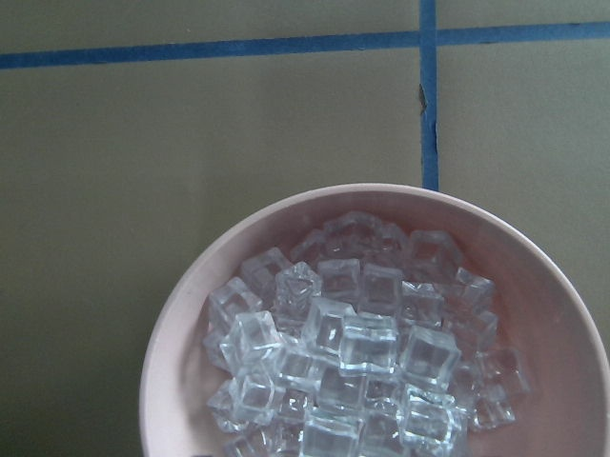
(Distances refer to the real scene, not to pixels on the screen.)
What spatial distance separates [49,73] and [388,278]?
26.1 cm

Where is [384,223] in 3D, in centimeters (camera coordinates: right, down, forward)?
(4.2, -0.2, 23.8)

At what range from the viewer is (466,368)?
0.236m

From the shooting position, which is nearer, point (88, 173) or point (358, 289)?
point (358, 289)

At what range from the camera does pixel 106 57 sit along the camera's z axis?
293 millimetres

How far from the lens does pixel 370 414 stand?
0.227 m

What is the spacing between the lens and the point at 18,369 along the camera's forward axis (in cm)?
30.3

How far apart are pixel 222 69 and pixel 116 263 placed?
147 millimetres

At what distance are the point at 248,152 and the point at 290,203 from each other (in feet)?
0.370

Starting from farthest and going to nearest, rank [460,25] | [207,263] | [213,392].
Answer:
[460,25]
[213,392]
[207,263]

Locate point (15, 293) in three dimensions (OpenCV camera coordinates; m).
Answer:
(-0.199, 0.046, 0.302)

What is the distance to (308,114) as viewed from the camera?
0.938 ft

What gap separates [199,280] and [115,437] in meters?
0.173

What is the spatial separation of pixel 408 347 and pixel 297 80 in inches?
7.01

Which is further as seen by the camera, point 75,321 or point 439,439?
point 75,321

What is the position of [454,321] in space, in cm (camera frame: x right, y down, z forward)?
(8.0, 5.1, 23.8)

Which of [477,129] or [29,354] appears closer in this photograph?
[477,129]

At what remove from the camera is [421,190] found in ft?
0.606

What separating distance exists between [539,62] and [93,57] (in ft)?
0.949

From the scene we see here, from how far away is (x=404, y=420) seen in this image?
22.1 centimetres

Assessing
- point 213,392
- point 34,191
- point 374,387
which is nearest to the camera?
point 374,387

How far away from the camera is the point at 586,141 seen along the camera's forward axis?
0.905 feet

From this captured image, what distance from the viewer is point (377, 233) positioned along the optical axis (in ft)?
0.781
